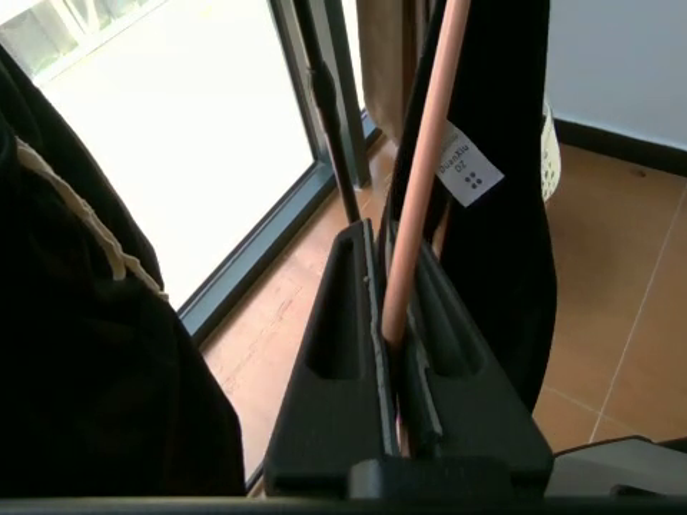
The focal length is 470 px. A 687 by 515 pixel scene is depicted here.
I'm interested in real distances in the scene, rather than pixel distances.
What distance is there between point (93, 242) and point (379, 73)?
1.150 m

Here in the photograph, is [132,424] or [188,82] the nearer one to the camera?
[132,424]

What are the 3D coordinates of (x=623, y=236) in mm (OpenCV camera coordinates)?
(770, -58, 1264)

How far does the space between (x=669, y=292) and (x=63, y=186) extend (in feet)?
4.311

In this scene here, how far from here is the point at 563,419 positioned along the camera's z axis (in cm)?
102.8

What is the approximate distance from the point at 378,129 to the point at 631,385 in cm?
107.2

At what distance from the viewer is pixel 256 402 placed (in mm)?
1187

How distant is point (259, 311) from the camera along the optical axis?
1.351m

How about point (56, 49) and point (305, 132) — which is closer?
point (56, 49)

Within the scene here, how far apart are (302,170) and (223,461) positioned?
45.02 inches

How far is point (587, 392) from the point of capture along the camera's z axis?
3.450 ft

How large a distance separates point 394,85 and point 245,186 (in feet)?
1.741

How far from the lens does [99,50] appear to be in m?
0.890

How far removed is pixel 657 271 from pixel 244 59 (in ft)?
3.903

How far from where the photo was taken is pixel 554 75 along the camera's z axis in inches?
52.42

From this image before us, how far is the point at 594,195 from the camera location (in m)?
1.363

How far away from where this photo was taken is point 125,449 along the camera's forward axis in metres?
0.347

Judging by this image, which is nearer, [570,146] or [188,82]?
[188,82]

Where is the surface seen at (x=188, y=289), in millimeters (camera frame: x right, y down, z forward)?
(-457, 93, 1358)

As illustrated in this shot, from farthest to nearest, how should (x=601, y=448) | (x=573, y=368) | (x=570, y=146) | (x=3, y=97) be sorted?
(x=570, y=146), (x=573, y=368), (x=601, y=448), (x=3, y=97)

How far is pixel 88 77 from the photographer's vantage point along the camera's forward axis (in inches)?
35.30

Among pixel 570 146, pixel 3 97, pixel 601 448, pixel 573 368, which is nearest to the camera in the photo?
pixel 3 97

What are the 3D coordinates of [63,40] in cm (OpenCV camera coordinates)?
(-49.7, -38.5, 81.2)
